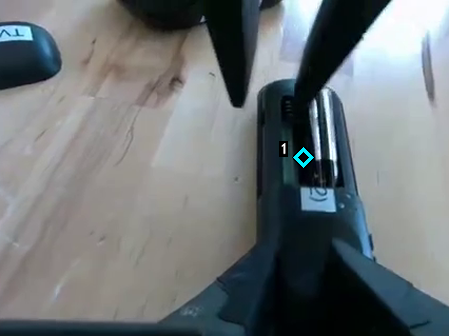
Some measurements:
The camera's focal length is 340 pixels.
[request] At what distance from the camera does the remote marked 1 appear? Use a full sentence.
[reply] In camera coordinates, the remote marked 1 has a depth of 0.135 m.
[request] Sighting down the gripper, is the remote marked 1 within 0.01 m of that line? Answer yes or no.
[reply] No.
